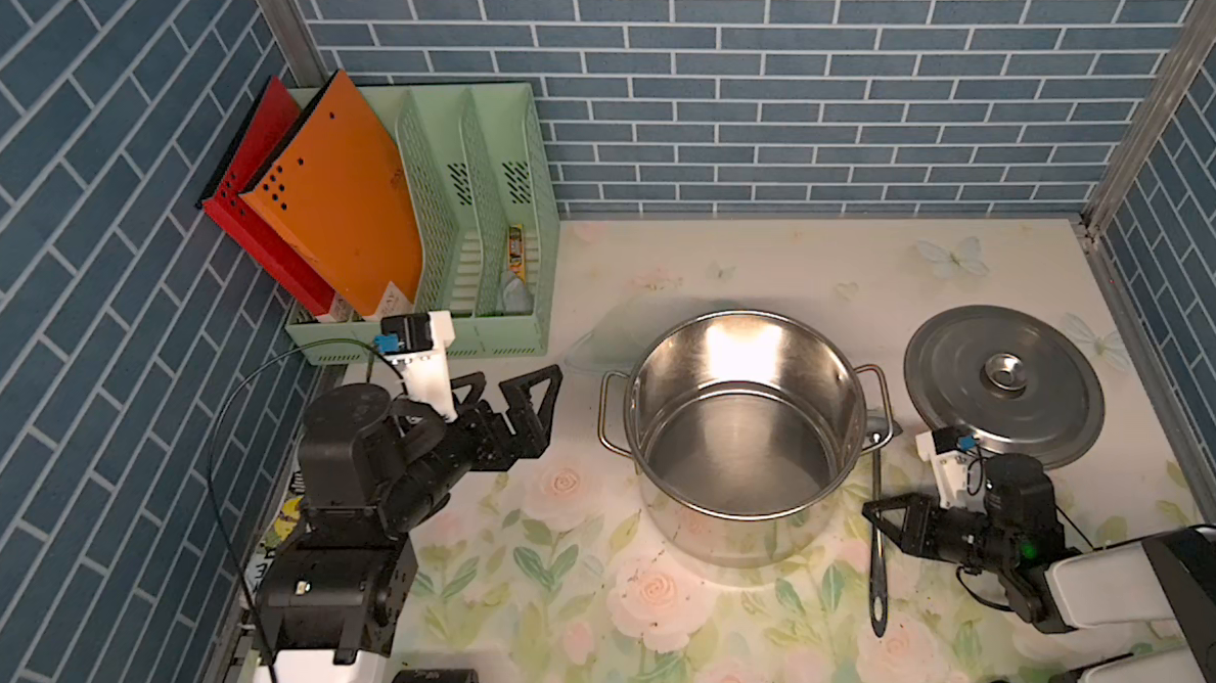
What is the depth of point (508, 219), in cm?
118.8
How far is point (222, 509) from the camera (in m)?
0.865
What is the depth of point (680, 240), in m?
1.221
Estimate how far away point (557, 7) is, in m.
0.981
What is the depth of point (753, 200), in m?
1.247
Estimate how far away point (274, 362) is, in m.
0.971
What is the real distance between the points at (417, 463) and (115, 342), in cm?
37.4
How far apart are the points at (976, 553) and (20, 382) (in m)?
0.879
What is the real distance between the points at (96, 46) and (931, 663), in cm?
101.9
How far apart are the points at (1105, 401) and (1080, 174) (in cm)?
38.9
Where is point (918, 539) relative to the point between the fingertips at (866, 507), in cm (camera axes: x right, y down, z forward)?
3.4, 0.2, -10.5
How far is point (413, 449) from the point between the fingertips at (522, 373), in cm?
14.2
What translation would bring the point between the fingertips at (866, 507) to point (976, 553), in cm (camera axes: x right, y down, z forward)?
9.1, 1.4, -11.3
